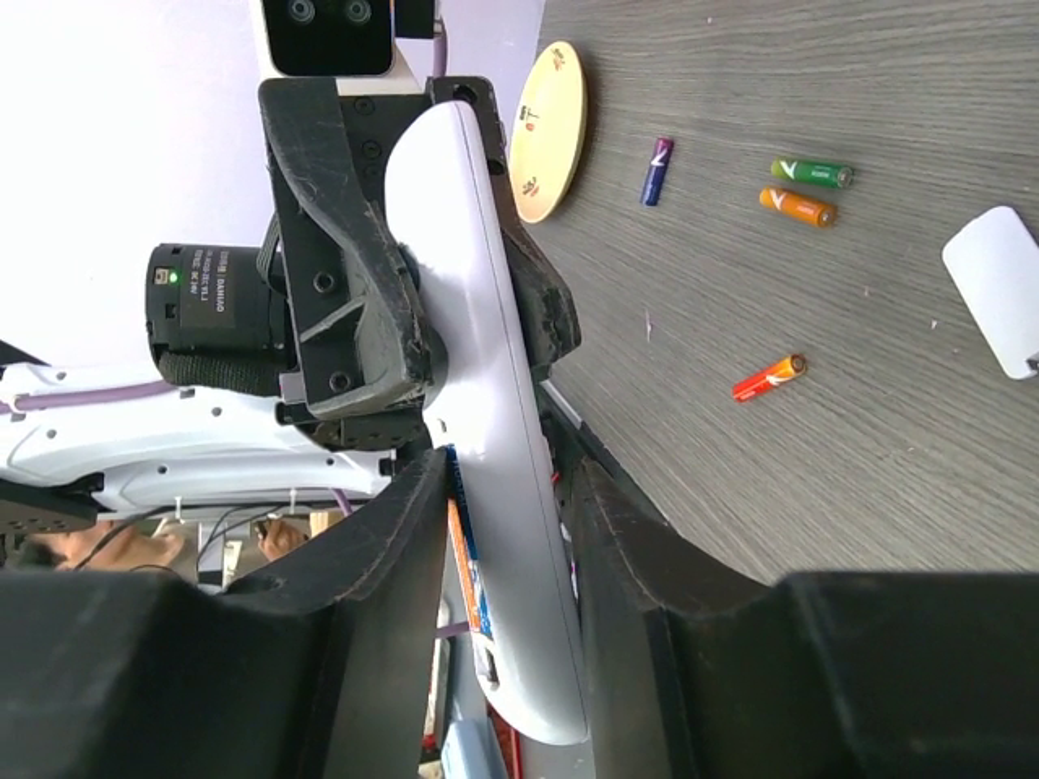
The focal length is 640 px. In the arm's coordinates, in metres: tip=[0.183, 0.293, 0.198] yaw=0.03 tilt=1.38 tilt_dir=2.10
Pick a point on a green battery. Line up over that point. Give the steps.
Green battery: at (802, 171)
Where the gripper would land: (1011, 475)
Gap right in the image ≈ -0.065 m
Gap up in the image ≈ 0.142 m
Image right, in the arm's axes = (cos(yaw), sin(yaw)) = (cos(0.03), sin(0.03)) = (1.000, 0.030)
Image up, in the arm's axes = (-sin(yaw), cos(yaw)) = (-0.030, 1.000)
Move = gap right × image right + gap up × image up = -0.065 × (1.000, 0.030) + 0.142 × (-0.030, 1.000) = (-0.069, 0.140) m
New position = tip + move = (0.183, 0.293) + (-0.069, 0.140) = (0.114, 0.433) m
Distance to move = √((-0.069)² + 0.140²) = 0.156 m
Lined up already (within 0.02 m)? 0.156 ≥ 0.02, so no
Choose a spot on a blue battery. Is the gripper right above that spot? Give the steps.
Blue battery: at (661, 153)
Where the gripper would land: (1011, 475)
Gap right in the image ≈ -0.177 m
Gap up in the image ≈ 0.208 m
Image right, in the arm's axes = (cos(yaw), sin(yaw)) = (cos(0.03), sin(0.03)) = (1.000, 0.030)
Image up, in the arm's axes = (-sin(yaw), cos(yaw)) = (-0.030, 1.000)
Move = gap right × image right + gap up × image up = -0.177 × (1.000, 0.030) + 0.208 × (-0.030, 1.000) = (-0.183, 0.203) m
New position = tip + move = (0.183, 0.293) + (-0.183, 0.203) = (0.000, 0.496) m
Distance to move = √((-0.183)² + 0.203²) = 0.273 m
Lined up (within 0.02 m)? 0.273 ≥ 0.02, so no
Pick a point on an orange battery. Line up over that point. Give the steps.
Orange battery: at (820, 215)
Where the gripper would land: (1011, 475)
Gap right in the image ≈ -0.058 m
Gap up in the image ≈ 0.118 m
Image right, in the arm's axes = (cos(yaw), sin(yaw)) = (cos(0.03), sin(0.03)) = (1.000, 0.030)
Image up, in the arm's axes = (-sin(yaw), cos(yaw)) = (-0.030, 1.000)
Move = gap right × image right + gap up × image up = -0.058 × (1.000, 0.030) + 0.118 × (-0.030, 1.000) = (-0.062, 0.116) m
New position = tip + move = (0.183, 0.293) + (-0.062, 0.116) = (0.121, 0.409) m
Distance to move = √((-0.062)² + 0.116²) = 0.132 m
Lined up already (within 0.02 m)? 0.132 ≥ 0.02, so no
